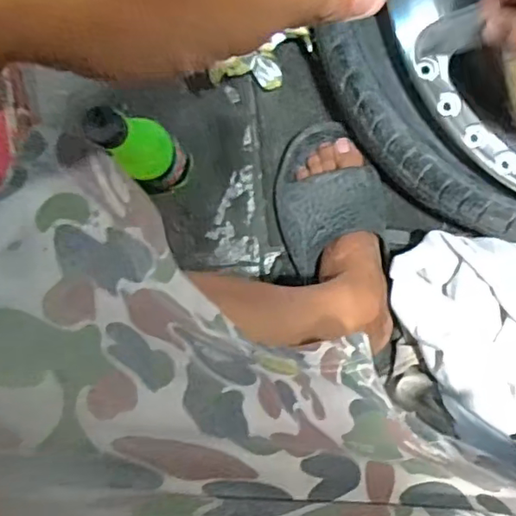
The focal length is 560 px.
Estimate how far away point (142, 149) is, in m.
0.516
